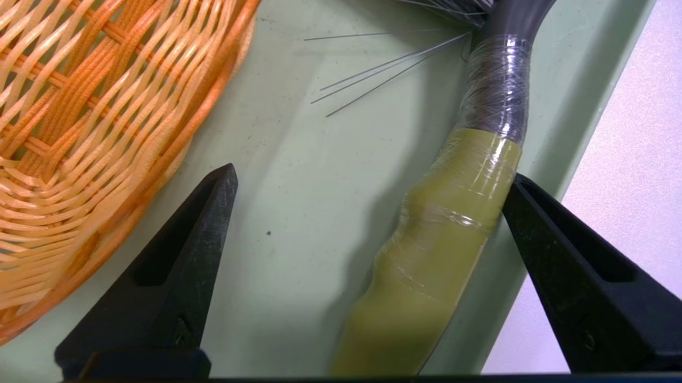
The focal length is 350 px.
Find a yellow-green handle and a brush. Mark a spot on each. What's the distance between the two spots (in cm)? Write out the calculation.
Yellow-green handle: pixel (398, 318), depth ≈ 9.7 cm
Brush: pixel (427, 258), depth ≈ 9.6 cm
Gap across the image ≈ 1.9 cm
Depth gap = 9.7 - 9.6 = 0.1 cm
Total distance = √(gap across the image² + depth gap²) = √(1.9² + 0.1²) = 1.9 cm
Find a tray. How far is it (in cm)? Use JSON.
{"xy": [327, 169], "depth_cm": 12.4}
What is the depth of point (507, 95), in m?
0.095
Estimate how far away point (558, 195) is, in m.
0.120
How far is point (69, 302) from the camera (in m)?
0.121
